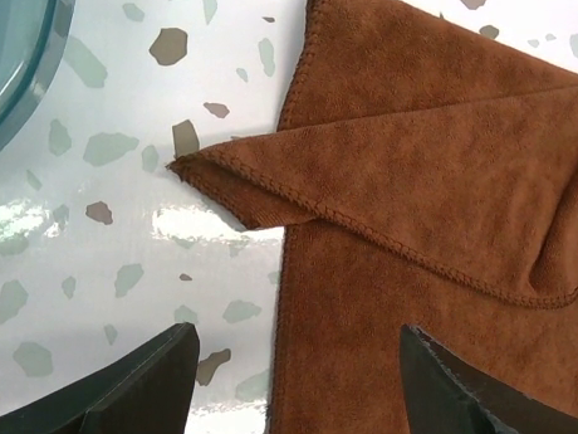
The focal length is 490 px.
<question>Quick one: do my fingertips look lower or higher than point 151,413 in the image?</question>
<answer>higher</answer>
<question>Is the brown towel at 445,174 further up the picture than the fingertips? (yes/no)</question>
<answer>yes</answer>
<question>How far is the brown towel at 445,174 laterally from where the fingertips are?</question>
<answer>right: 72 mm</answer>
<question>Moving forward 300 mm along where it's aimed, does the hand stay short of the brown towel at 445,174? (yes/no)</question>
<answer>no</answer>
